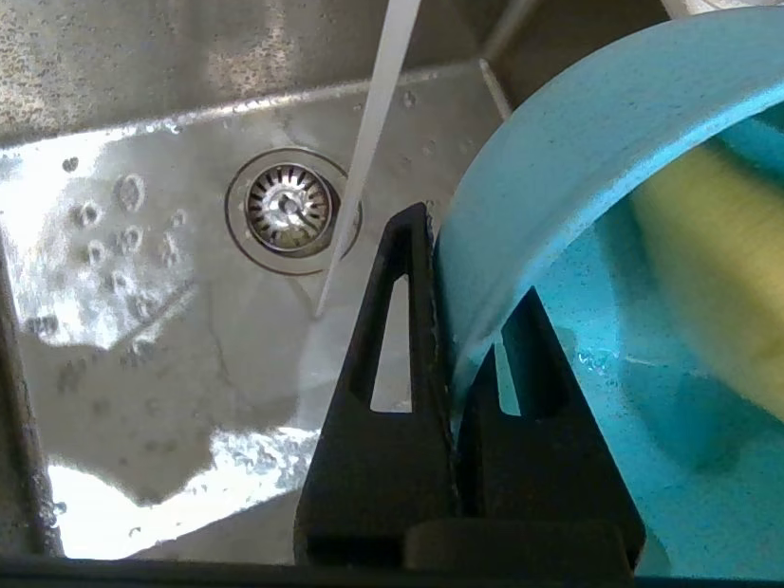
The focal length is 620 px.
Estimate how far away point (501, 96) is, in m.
0.59
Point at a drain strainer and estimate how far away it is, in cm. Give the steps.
Position in the image: (281, 207)
Edges: (269, 269), (294, 149)
Span in the image = √((294 − 269)² + (269 − 149)²) = 123 px
Real span ≈ 10.9 cm
Distance = focal length × real span ÷ span in the image = 620 × 10.9 ÷ 123 = 54.9 cm
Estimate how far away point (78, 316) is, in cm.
46.3
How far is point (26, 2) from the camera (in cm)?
36.7
